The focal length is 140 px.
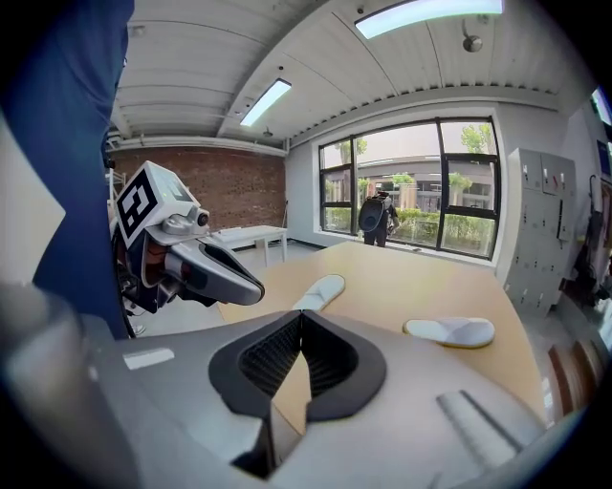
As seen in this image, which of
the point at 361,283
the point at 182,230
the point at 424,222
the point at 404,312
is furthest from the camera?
the point at 424,222

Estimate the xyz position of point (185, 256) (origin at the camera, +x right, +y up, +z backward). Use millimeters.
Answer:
(-108, -15, -108)

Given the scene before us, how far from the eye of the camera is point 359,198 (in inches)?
106.89

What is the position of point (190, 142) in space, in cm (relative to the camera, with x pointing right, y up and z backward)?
(-212.3, 180.7, -194.8)

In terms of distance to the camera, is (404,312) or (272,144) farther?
(272,144)

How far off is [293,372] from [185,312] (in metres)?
1.71

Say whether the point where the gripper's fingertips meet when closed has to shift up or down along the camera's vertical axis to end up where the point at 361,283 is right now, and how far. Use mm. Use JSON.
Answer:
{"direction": "down", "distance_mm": 103}

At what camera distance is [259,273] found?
0.57 m

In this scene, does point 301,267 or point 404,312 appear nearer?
point 404,312

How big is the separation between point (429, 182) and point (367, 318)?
2.53m

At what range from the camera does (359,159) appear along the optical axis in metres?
2.53

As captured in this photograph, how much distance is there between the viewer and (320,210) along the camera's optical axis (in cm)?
340.9

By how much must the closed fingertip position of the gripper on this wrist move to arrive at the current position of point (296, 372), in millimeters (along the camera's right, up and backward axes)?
(-7, -171, -84)

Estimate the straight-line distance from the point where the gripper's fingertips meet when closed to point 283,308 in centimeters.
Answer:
29.2

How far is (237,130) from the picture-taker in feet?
7.84

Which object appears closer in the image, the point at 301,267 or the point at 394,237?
the point at 301,267

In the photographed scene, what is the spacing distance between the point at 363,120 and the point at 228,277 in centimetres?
295.1

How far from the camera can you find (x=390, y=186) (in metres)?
2.23

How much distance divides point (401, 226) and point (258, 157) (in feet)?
11.30

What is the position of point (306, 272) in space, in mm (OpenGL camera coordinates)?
(6, -136, -585)

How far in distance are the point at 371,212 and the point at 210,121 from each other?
3.14m

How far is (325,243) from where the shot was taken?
10.533 feet

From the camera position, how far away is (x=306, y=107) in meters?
1.92

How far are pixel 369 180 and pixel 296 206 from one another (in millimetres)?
1874

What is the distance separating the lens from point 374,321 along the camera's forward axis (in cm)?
30.1

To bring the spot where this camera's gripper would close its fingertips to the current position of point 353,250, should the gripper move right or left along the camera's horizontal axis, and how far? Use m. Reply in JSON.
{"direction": "right", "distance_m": 0.302}

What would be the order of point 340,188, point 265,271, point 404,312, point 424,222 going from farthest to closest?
point 340,188 → point 424,222 → point 265,271 → point 404,312
